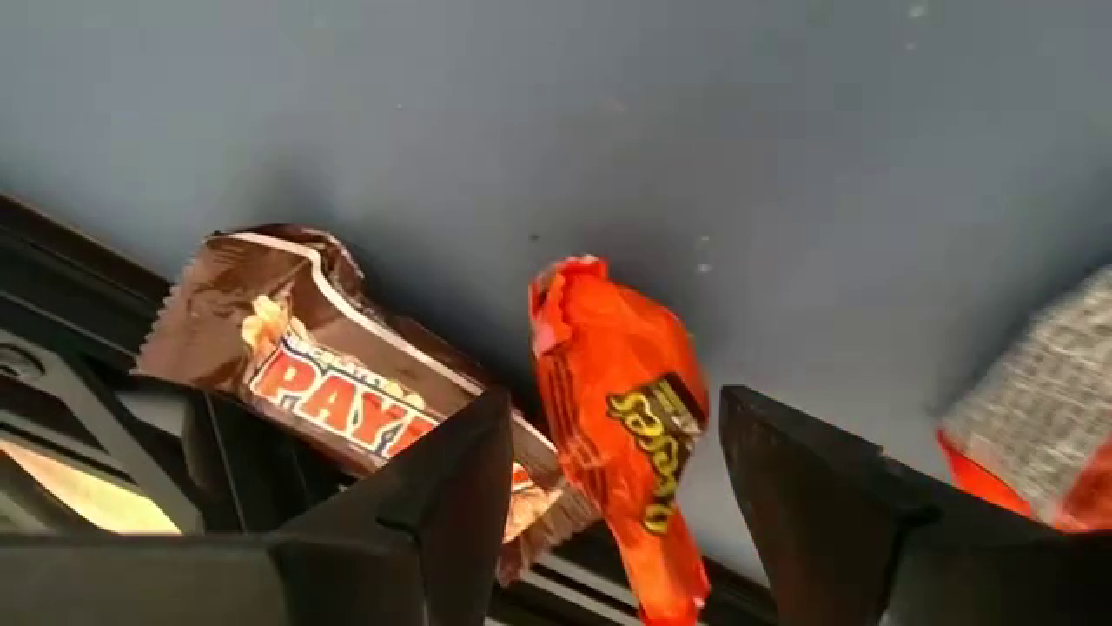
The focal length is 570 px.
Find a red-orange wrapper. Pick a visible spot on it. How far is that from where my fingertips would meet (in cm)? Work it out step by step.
Where the fingertips would meet: at (612, 417), depth ~ 11.0 cm
Red-orange wrapper: at (619, 376), depth ~ 9.0 cm
Ahead = object depth - fingertip depth = 9.0 - 11.0 = -2.0 cm
Right of the fingertips ~ -0.1 cm
Down from the fingertips ~ -1.0 cm
Distance = sqrt(ahead**2 + right**2 + down**2) = sqrt((-2.0)**2 + (-0.1)**2 + (-1.0)**2) = 2.2 cm
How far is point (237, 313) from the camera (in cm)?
10.7
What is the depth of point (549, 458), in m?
0.114
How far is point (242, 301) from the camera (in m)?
0.106
